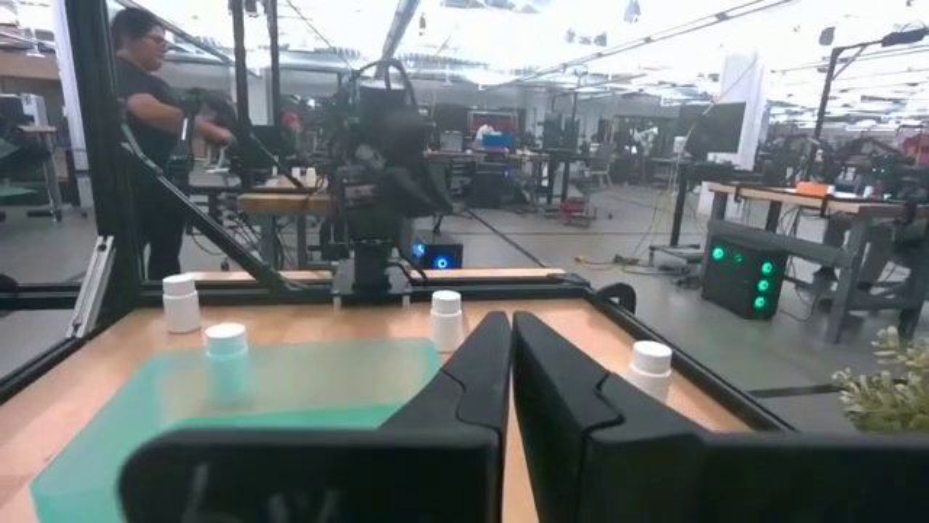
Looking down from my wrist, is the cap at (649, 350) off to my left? no
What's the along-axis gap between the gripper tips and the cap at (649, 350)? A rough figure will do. 31 cm
